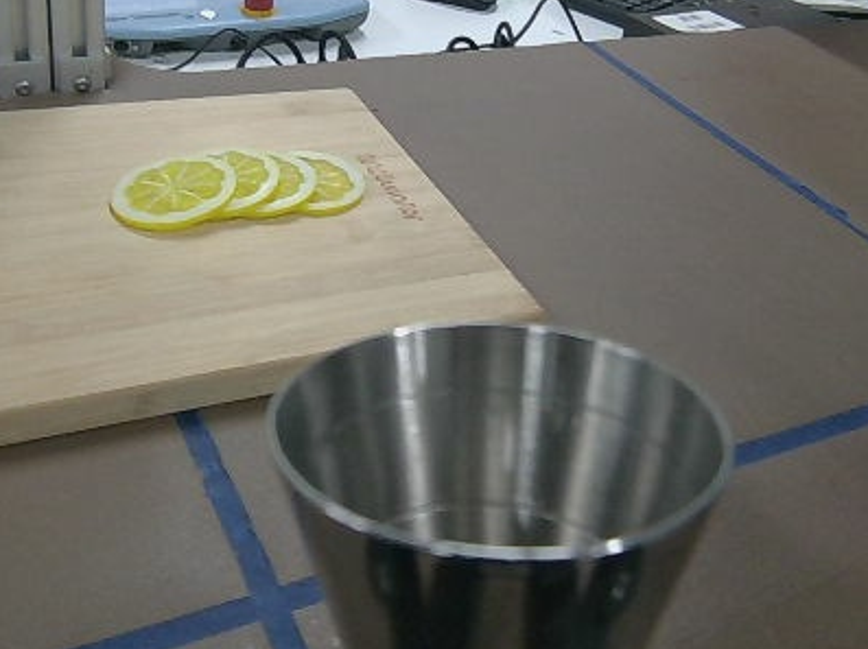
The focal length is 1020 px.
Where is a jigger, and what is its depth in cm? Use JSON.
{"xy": [506, 488], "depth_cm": 14.2}
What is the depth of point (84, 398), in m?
0.366
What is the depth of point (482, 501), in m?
0.142
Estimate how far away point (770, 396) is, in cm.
43.8
